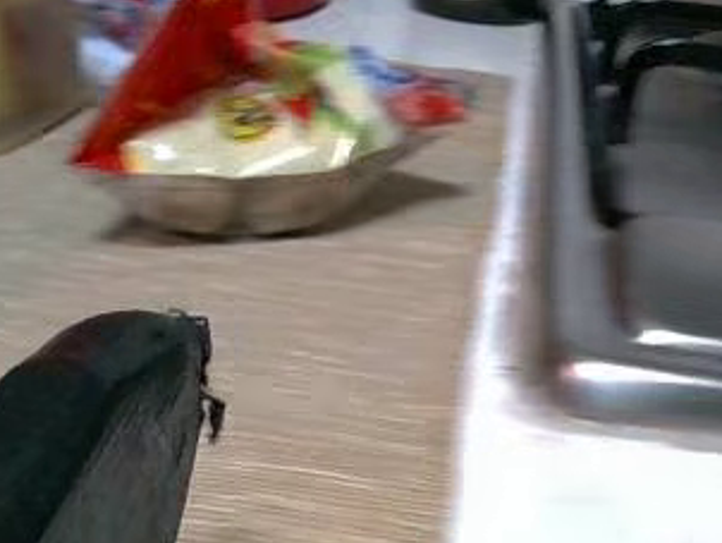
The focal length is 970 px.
The estimated depth of the surface at column 118, row 130 from the camera is 231 mm.
In camera coordinates, the surface at column 87, row 508 has a depth of 72 mm.
Between the surface at column 574, row 510 and the surface at column 572, row 312, the lens is nearest to the surface at column 574, row 510.
The distance from the camera to the surface at column 426, row 429 comes out to 183 mm.
The surface at column 106, row 163 is at a depth of 229 mm.
